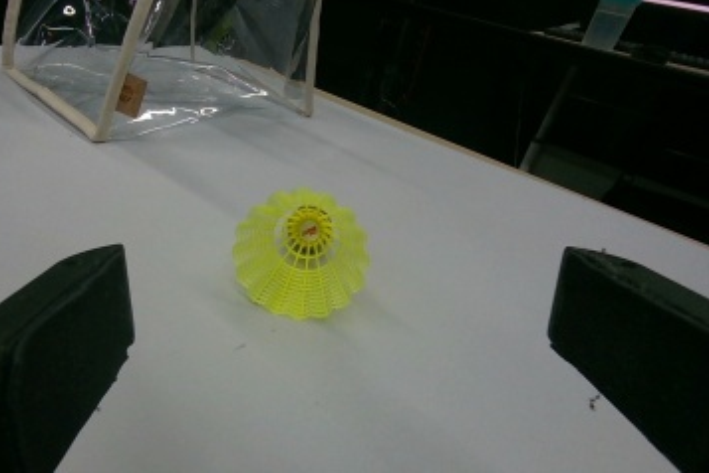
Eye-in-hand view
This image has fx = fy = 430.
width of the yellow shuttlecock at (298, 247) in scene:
6.3 cm.
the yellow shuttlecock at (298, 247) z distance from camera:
24.2 cm.
